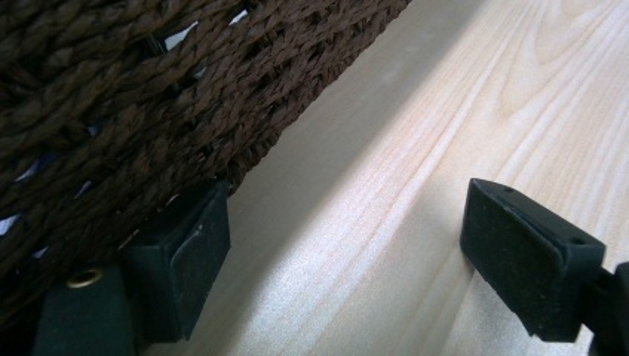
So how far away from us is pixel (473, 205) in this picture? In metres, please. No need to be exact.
It's about 0.09 m away.

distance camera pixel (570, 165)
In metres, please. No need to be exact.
Around 0.12 m.

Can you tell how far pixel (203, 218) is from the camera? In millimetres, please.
Somewhere near 74 mm.

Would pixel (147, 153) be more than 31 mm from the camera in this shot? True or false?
true

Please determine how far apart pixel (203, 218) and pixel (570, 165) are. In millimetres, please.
Roughly 130 mm in a straight line.

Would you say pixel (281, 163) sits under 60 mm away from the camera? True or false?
false

